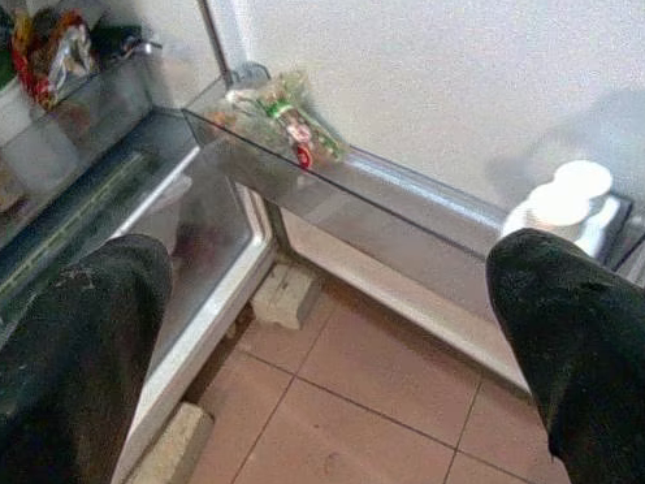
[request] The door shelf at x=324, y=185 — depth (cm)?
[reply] 55.8 centimeters.
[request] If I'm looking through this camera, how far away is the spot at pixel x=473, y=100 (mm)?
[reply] 484 millimeters.
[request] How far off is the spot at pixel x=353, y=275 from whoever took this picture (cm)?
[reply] 88.4 centimeters.
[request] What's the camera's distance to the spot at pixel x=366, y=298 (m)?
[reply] 0.967 meters.
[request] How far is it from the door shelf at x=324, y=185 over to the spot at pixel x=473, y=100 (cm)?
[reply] 16.9 centimeters.
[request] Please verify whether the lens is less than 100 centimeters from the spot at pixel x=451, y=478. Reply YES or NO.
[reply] YES.
